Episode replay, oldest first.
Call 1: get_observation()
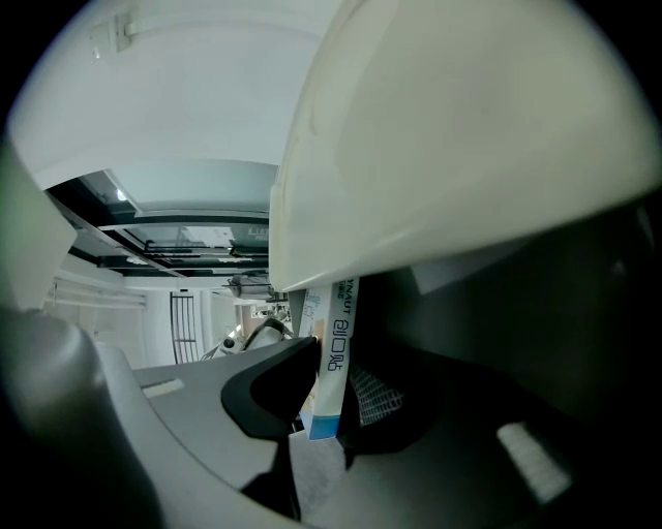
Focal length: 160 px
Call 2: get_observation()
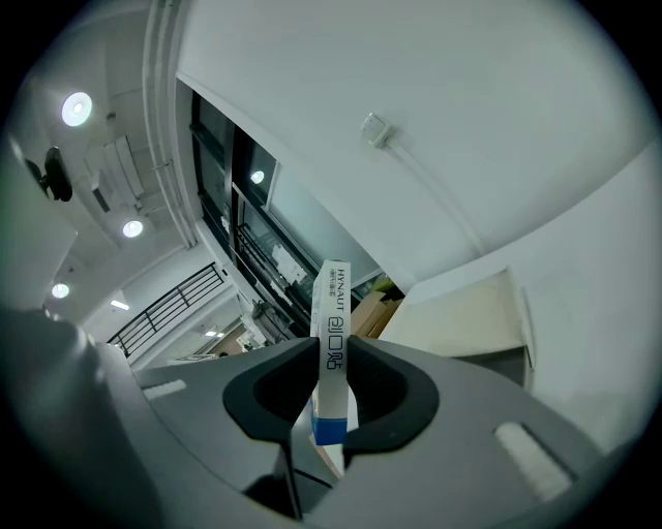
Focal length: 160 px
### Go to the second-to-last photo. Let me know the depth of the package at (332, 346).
0.10 m

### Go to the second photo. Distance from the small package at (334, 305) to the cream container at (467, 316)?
0.22 m

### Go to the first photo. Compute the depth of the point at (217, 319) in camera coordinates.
3.52 m

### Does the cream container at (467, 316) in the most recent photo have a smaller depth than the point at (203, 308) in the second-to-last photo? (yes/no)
Yes

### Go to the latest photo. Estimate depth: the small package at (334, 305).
0.11 m

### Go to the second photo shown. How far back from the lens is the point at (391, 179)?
0.45 m

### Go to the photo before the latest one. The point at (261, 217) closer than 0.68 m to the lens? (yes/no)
No

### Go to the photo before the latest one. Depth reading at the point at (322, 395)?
0.10 m

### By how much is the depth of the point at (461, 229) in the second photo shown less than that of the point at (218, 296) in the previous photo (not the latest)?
3.14 m

